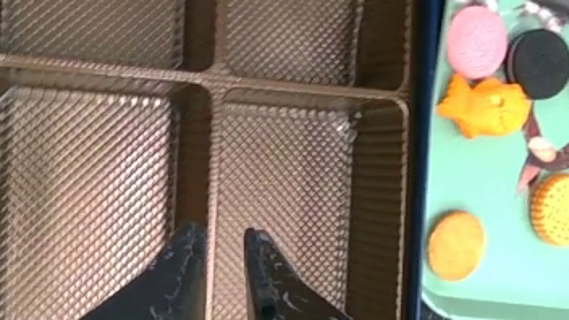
On a round trip from its current spot to the black cookie and back, does the gripper's outbound leg head left in the camera view? Answer: no
When adding a border on one side to centre the black cookie, which side gets the border, left or right? Answer: right
